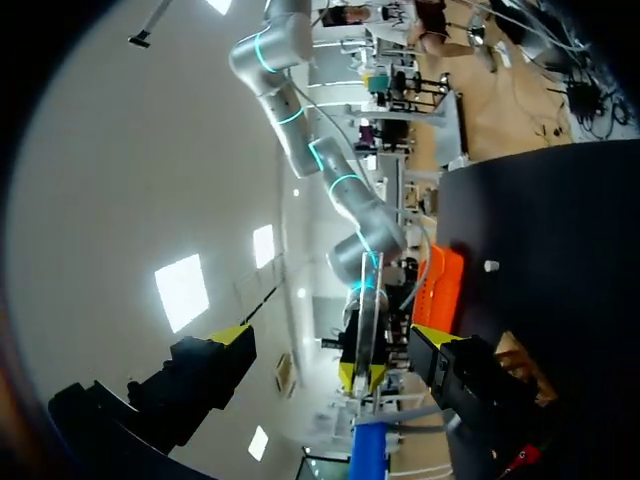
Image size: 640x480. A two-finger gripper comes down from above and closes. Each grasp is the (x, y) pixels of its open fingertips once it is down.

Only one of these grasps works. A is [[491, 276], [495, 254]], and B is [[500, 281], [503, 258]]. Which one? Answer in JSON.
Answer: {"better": "A", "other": "misses"}

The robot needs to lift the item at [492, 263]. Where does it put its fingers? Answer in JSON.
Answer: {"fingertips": [[494, 276], [495, 255]]}

